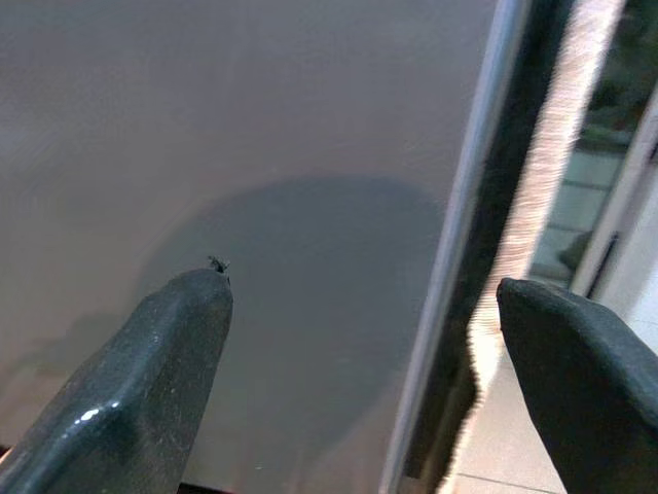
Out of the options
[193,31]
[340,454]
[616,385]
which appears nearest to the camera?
[616,385]

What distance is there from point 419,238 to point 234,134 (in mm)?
85

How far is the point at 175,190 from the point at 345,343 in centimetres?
10.1

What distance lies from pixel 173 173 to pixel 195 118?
0.025 metres

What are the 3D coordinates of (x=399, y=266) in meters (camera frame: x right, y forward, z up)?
(0.028, 0.176, -0.006)

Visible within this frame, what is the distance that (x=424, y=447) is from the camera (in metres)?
0.219

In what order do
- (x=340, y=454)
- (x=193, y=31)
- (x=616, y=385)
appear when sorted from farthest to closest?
(x=340, y=454) → (x=193, y=31) → (x=616, y=385)

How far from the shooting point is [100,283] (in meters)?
0.193

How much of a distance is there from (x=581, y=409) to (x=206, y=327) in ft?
0.223

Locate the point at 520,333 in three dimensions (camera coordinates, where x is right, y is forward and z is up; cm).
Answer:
(4.1, 9.1, -1.8)

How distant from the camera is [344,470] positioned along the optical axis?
0.760ft

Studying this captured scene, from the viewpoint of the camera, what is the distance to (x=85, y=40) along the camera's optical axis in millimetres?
150

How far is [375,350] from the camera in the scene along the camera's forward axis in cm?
19.4

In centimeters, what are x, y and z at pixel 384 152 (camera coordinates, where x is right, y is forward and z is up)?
(1.9, 15.8, 3.7)

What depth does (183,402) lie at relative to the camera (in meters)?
0.071

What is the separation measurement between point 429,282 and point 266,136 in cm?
9.1

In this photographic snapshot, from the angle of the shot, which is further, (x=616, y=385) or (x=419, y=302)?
(x=419, y=302)

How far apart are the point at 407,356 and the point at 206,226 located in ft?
0.357

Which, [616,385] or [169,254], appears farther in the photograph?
[169,254]

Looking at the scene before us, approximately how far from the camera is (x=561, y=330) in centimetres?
7.6

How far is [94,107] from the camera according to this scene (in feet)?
0.525

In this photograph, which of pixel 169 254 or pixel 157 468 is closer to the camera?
pixel 157 468

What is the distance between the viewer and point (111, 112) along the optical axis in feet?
0.526
